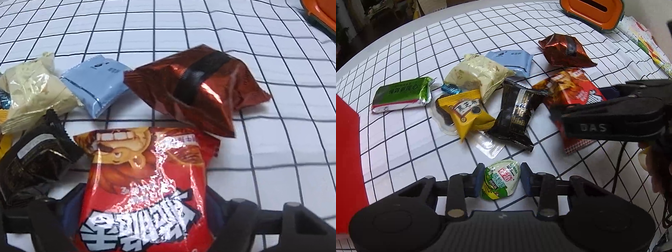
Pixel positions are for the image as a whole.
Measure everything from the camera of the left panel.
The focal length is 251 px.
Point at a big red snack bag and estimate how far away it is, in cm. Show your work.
Pixel: (146, 190)
Edge pixels: (84, 193), (206, 194)
Size in the image = √((206 - 84)² + (194 - 193)²) = 122 px
Actual size ≈ 6.3 cm
Distance = focal length · actual size / size in the image = 251 · 6.3 / 122 = 13.0 cm
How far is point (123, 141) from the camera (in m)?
0.140
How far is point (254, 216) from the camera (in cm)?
8.1
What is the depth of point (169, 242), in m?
0.109
